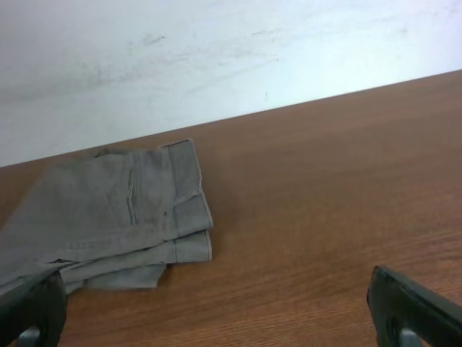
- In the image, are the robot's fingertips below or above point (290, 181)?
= below
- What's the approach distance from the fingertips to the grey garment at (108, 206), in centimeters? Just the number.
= 26.3
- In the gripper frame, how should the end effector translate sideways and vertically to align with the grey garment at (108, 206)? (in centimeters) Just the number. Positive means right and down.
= [-14.0, 13.7]
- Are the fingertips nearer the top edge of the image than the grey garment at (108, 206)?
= no
